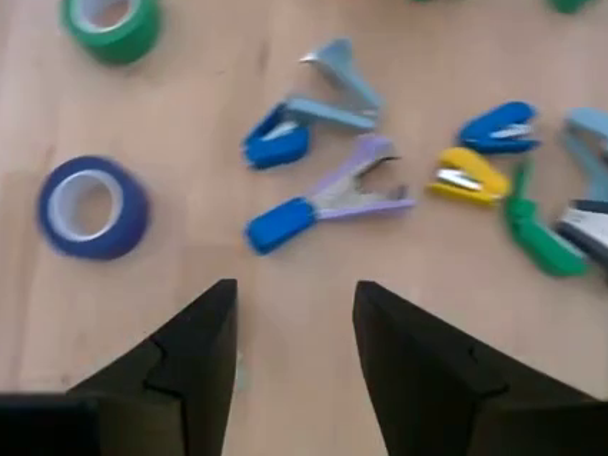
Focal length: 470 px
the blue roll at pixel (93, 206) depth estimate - 28.2 centimeters.
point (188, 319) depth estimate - 8.2 centimeters.
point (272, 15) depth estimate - 30.1 centimeters.
